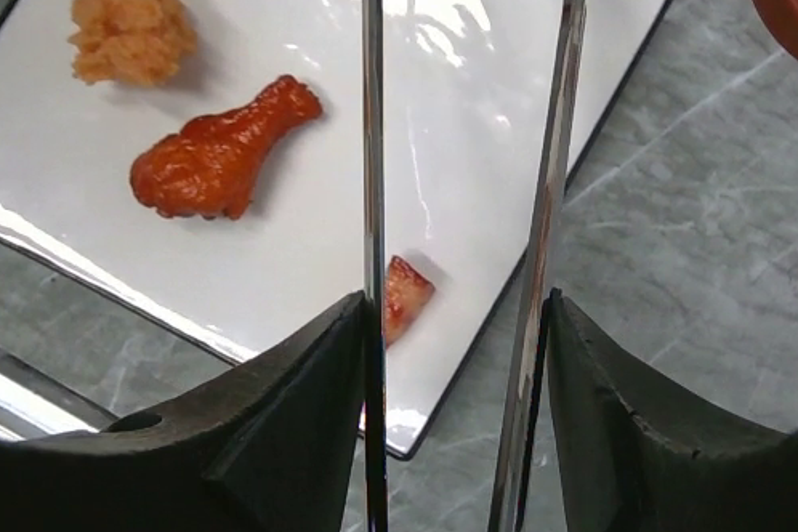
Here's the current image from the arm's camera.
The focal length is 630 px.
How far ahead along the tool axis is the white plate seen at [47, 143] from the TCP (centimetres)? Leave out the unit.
9.3

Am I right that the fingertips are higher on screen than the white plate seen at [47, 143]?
no

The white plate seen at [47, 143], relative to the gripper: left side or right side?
left

